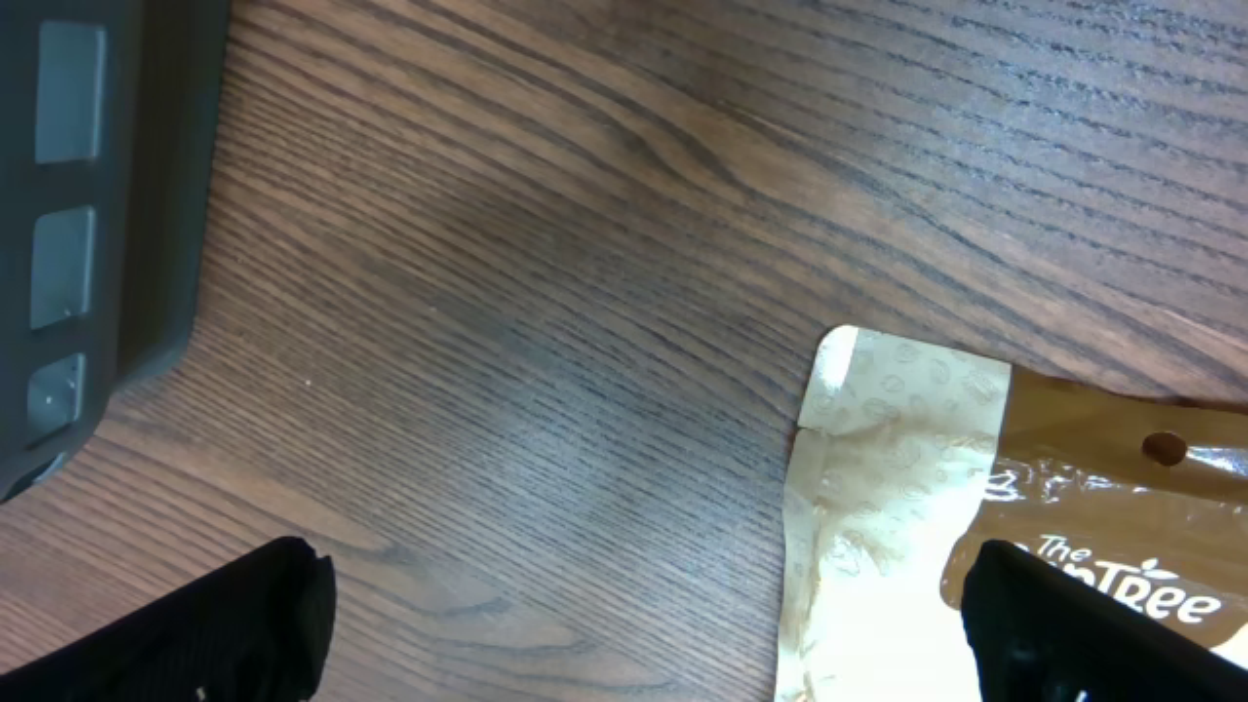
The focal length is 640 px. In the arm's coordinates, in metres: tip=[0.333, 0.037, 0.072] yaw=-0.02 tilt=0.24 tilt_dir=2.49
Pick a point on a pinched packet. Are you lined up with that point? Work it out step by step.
Pinched packet: at (960, 451)
Going straight down, the gripper lands at: (679, 388)
Gap right in the image ≈ 0.072 m
Gap up in the image ≈ -0.011 m
Image right, in the arm's axes = (cos(yaw), sin(yaw)) = (cos(-0.02), sin(-0.02)) = (1.000, -0.020)
Image up, in the arm's axes = (-sin(yaw), cos(yaw)) = (0.020, 1.000)
Move = gap right × image right + gap up × image up = 0.072 × (1.000, -0.020) + (-0.011) × (0.020, 1.000) = (0.072, -0.012) m
Target = tip + move = (0.333, 0.037) + (0.072, -0.012) = (0.405, 0.025) m
Length of the move = √(0.072² + (-0.012)²) = 0.073 m
Lined up (within 0.02 m)? 0.073 ≥ 0.02, so no
